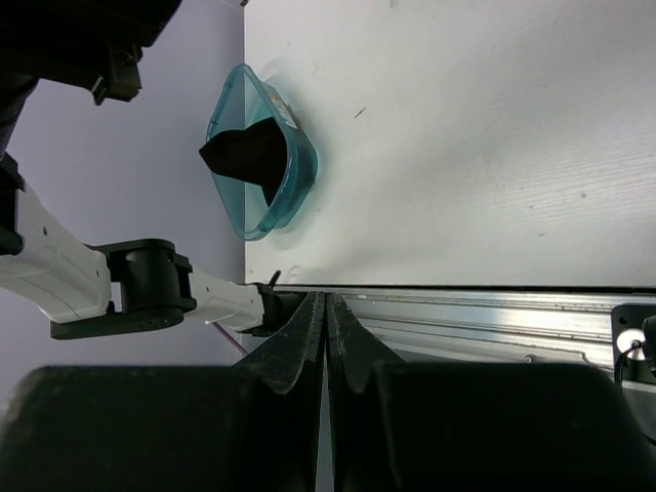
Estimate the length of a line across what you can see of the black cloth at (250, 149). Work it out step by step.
Real span ≈ 13.9 cm
Opposite edges: (234, 178), (269, 117)
Apparent span = √((269 - 234)² + (178 - 117)²) = 70 px
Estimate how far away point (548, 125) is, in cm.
44.0
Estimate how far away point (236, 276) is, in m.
1.009
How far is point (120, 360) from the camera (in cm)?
83.2
